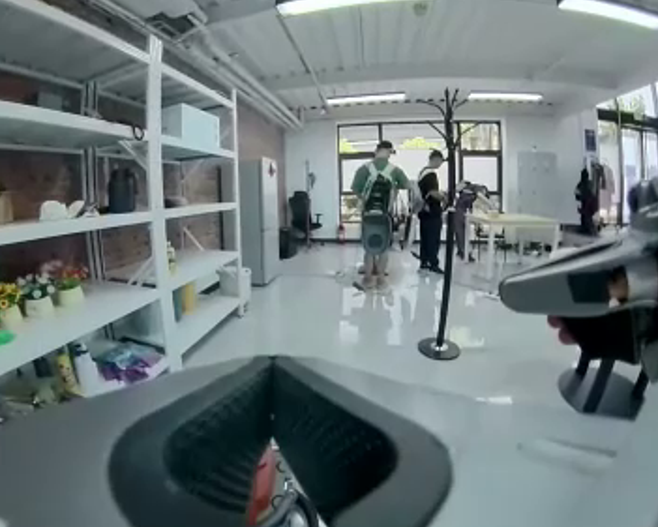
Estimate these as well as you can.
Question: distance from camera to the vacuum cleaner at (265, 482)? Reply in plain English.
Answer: Around 0.6 metres.

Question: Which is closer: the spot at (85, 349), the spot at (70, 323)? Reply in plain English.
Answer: It looks like the spot at (70, 323) is nearer.

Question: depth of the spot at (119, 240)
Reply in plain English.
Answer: 1.6 metres from the camera.

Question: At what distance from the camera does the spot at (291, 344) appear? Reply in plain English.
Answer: The depth is 2.0 metres.

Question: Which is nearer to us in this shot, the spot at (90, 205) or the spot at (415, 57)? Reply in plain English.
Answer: Closer: the spot at (90, 205)

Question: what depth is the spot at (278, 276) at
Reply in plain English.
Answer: I'd say 3.6 metres.

